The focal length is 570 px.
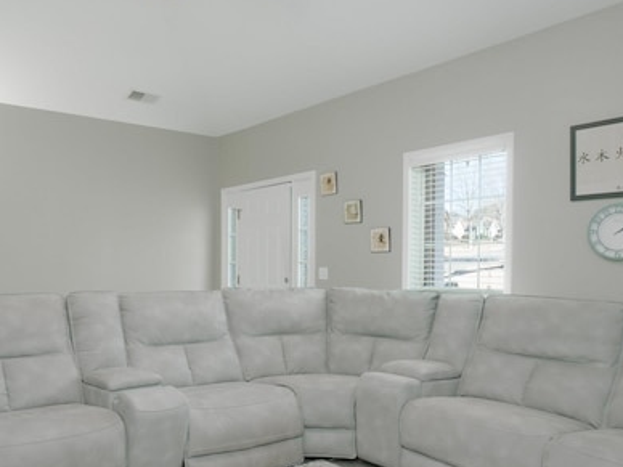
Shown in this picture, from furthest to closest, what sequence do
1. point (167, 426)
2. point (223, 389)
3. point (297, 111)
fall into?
point (297, 111)
point (223, 389)
point (167, 426)

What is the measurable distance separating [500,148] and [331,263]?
1.77 meters

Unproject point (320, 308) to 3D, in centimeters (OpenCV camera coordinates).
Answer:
(5, 54, 408)

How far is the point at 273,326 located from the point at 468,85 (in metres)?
2.23

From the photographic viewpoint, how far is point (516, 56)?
4.10m

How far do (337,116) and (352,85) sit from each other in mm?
351

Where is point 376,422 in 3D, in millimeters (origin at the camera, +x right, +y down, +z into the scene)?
(356, 1058, 3163)

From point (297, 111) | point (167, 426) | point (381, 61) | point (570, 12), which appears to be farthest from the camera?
point (297, 111)

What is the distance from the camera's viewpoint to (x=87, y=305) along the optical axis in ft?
10.2

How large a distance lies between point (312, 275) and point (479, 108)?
2074 millimetres

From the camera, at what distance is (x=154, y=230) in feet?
20.1

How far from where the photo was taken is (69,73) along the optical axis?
4.57 m

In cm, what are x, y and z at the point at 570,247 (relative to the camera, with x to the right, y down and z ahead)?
(159, 10, 376)

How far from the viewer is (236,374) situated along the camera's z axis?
351cm

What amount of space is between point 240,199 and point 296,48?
240 centimetres

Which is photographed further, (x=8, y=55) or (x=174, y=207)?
(x=174, y=207)

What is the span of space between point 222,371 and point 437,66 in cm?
279

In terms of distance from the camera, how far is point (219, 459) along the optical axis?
2.80m

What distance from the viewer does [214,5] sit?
3654mm

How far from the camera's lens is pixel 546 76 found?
394cm

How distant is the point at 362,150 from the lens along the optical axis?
505 centimetres

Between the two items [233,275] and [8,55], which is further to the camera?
[233,275]

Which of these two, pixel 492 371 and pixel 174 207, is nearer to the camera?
pixel 492 371
